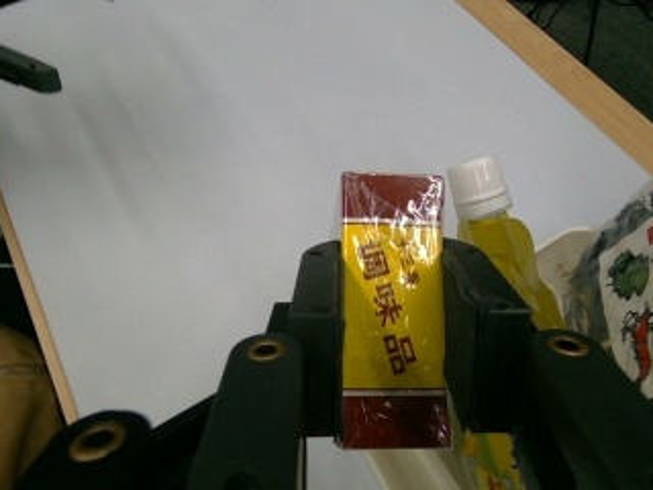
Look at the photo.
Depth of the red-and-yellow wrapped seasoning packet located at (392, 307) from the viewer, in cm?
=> 9.6cm
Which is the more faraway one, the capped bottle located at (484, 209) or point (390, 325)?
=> the capped bottle located at (484, 209)
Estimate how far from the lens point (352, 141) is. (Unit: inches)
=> 16.4in
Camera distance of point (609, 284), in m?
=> 0.251m
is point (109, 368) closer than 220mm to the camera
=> no
